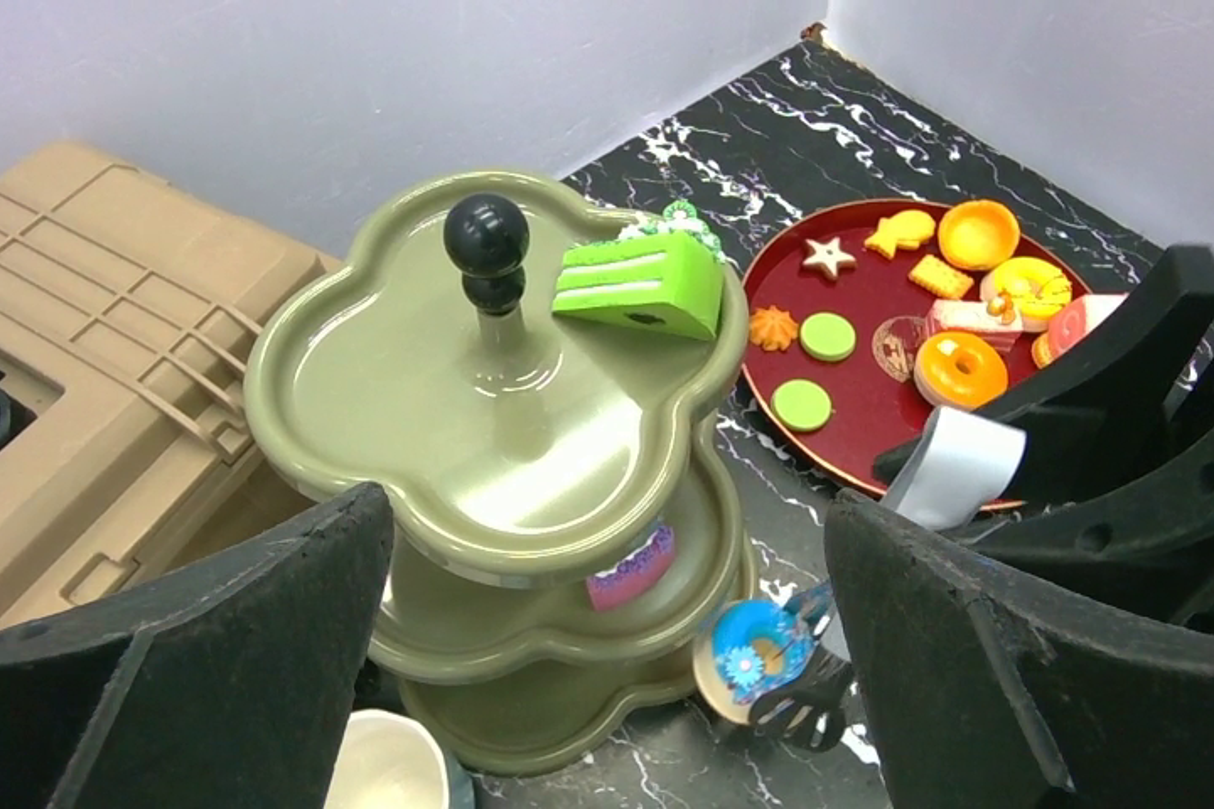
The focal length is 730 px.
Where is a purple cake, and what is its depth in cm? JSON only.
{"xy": [643, 573], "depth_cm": 34.8}
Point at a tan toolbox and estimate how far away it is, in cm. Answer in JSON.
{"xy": [102, 287], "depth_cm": 36.6}
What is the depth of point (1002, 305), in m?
0.556
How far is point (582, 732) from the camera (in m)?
0.443
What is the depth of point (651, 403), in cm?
29.0
